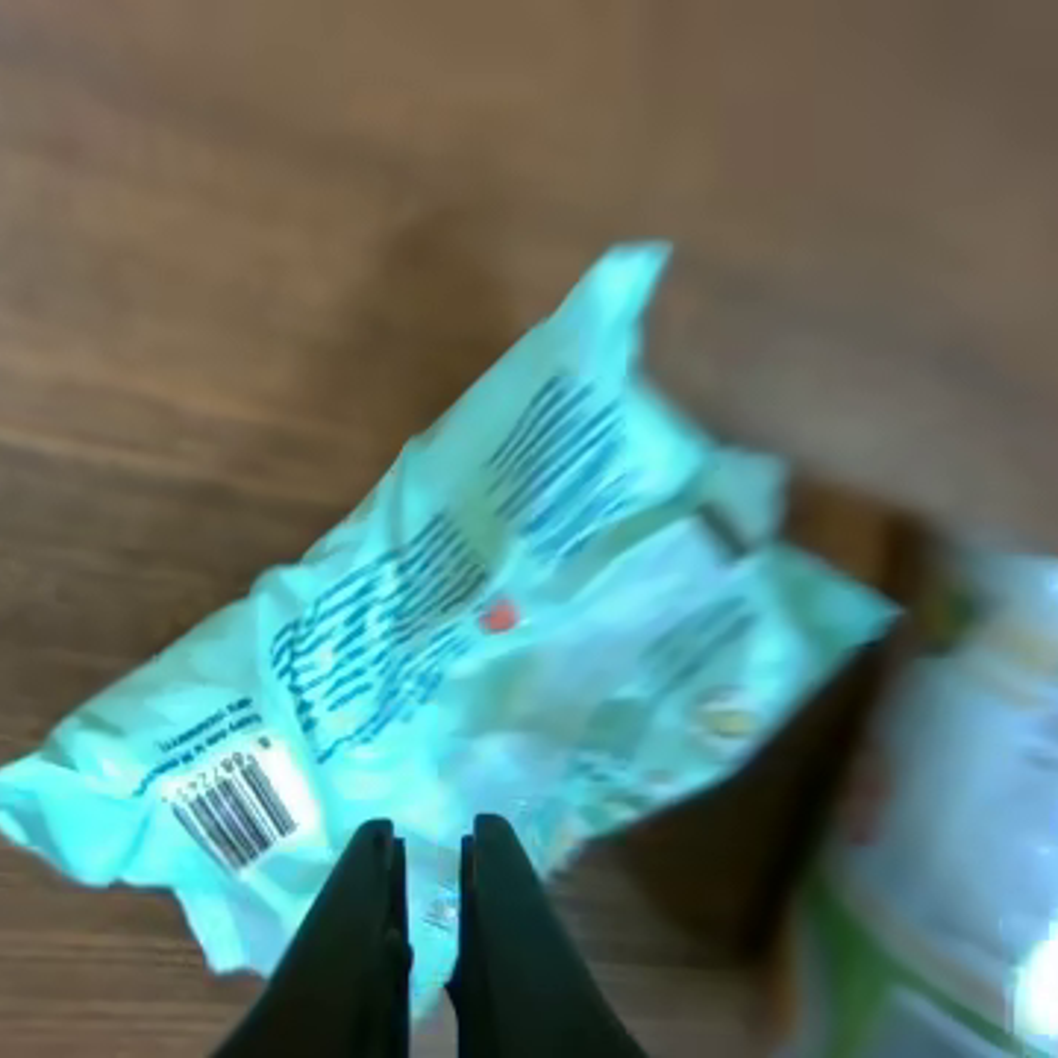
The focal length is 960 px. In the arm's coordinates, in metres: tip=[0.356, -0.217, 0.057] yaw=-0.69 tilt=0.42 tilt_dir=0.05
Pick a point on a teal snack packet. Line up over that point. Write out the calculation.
Teal snack packet: pixel (468, 621)
Spot straight below the gripper: (337, 710)
Error right in the picture ≈ 0.018 m
Error up in the picture ≈ 0.014 m
Picture right, in the arm's axes = (cos(yaw), sin(yaw)) = (cos(-0.69), sin(-0.69)) = (0.771, -0.637)
Picture up, in the arm's axes = (-sin(yaw), cos(yaw)) = (0.637, 0.771)
Move = error right × picture right + error up × picture up = 0.018 × (0.771, -0.637) + 0.014 × (0.637, 0.771) = (0.023, -0.001) m
New position = tip + move = (0.356, -0.217) + (0.023, -0.001) = (0.379, -0.218) m
Length of the move = √(0.023² + (-0.001)²) = 0.023 m
Lined up before moving (within 0.02 m)? 0.023 ≥ 0.02, so no
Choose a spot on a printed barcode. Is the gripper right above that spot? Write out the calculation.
Printed barcode: pixel (239, 809)
Spot straight below the gripper: (337, 710)
Error right in the picture ≈ -0.014 m
Error up in the picture ≈ -0.015 m
Picture right, in the arm's axes = (cos(yaw), sin(yaw)) = (cos(-0.69), sin(-0.69)) = (0.771, -0.637)
Picture up, in the arm's axes = (-sin(yaw), cos(yaw)) = (0.637, 0.771)
Move = error right × picture right + error up × picture up = -0.014 × (0.771, -0.637) + (-0.015) × (0.637, 0.771) = (-0.020, -0.003) m
New position = tip + move = (0.356, -0.217) + (-0.020, -0.003) = (0.336, -0.220) m
Length of the move = √((-0.020)² + (-0.003)²) = 0.02022 m
Lined up (within 0.02 m)? 0.02022 ≥ 0.02, so no
